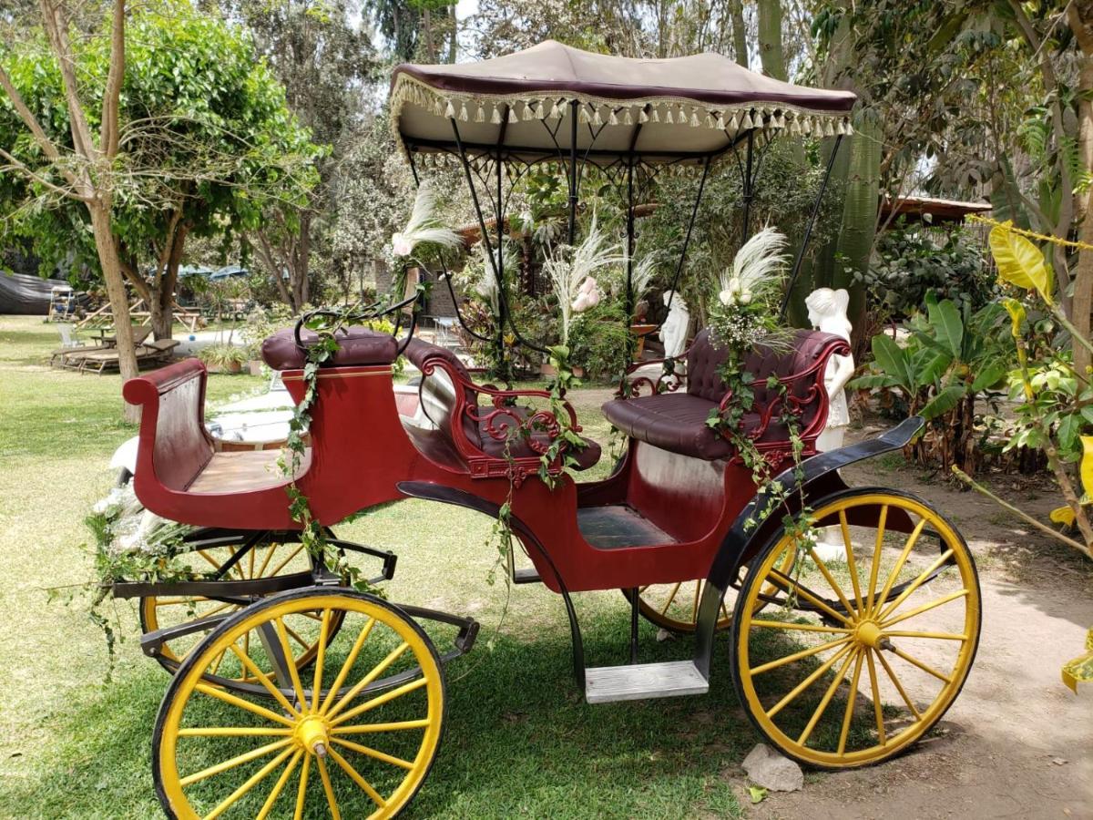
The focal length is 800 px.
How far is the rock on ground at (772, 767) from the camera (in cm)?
285.9
